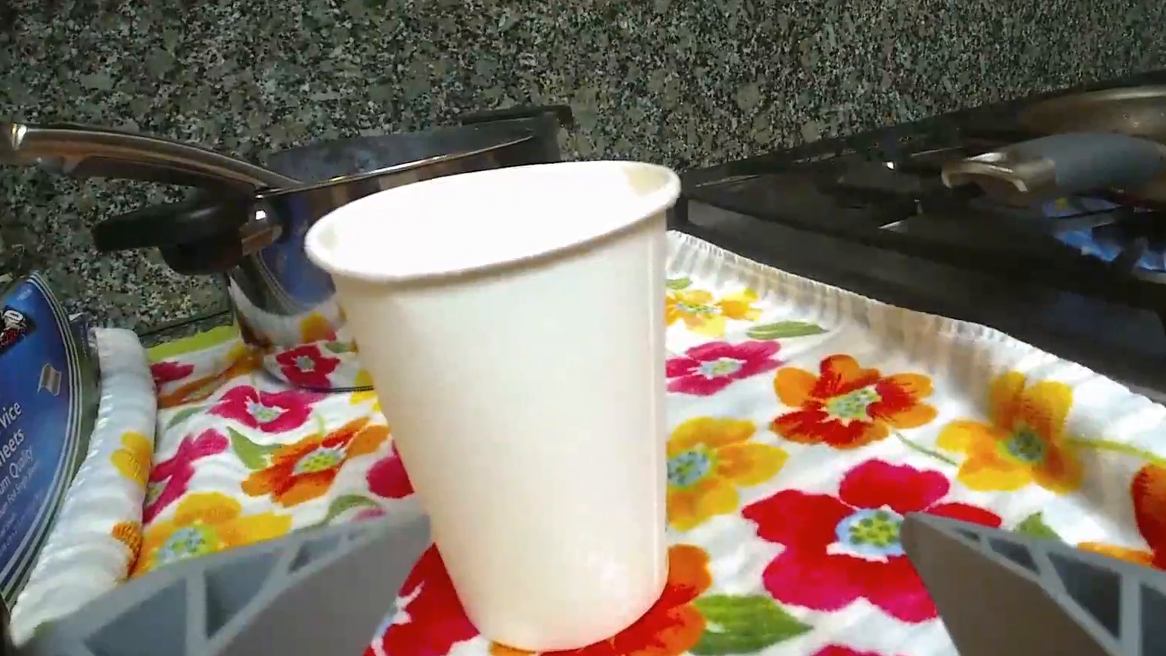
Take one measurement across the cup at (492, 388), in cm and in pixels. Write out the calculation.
Physical size ≈ 12.2 cm
Endpoints: (492, 169), (492, 640)
Size in the image = 640 - 169 = 471 px
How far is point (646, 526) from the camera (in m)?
0.182
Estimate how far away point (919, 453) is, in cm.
24.0
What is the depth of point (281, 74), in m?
0.526
